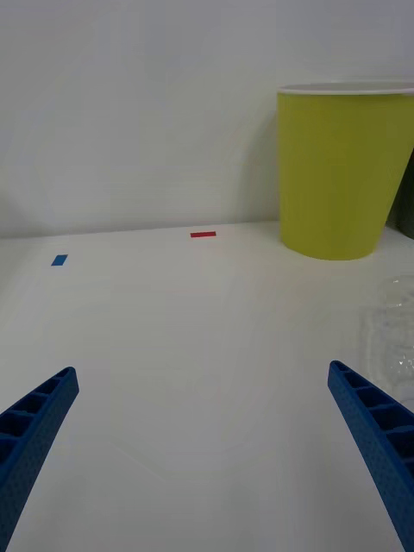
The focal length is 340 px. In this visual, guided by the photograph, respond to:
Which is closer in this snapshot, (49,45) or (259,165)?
(49,45)

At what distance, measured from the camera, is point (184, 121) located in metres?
0.557

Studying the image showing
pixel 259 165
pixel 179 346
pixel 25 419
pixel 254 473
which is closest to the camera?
pixel 25 419

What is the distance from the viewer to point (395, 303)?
1.368 ft

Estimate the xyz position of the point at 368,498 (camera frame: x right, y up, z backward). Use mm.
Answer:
(113, -153, -233)

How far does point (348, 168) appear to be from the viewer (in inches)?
17.06

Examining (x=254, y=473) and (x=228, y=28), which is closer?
(x=254, y=473)

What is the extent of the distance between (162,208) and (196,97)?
196mm

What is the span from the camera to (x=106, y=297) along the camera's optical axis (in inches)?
17.81

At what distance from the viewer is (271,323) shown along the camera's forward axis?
395 mm

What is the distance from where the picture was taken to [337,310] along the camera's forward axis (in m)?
0.411

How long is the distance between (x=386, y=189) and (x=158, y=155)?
363mm

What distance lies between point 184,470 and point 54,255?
0.435 m

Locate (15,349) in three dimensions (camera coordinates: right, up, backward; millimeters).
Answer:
(-209, -79, -371)

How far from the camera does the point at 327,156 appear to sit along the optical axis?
1.420 feet

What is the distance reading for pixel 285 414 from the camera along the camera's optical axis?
0.291 meters

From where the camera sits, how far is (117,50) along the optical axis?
500 millimetres

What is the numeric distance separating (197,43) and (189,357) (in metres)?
0.457

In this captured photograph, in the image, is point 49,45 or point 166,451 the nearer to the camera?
point 166,451

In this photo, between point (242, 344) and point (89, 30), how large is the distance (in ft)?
1.615

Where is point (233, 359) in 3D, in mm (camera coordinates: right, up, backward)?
(28, -84, -348)

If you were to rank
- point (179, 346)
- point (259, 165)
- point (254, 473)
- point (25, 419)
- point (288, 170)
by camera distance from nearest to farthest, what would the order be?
1. point (25, 419)
2. point (254, 473)
3. point (179, 346)
4. point (288, 170)
5. point (259, 165)

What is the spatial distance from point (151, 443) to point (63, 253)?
400 mm
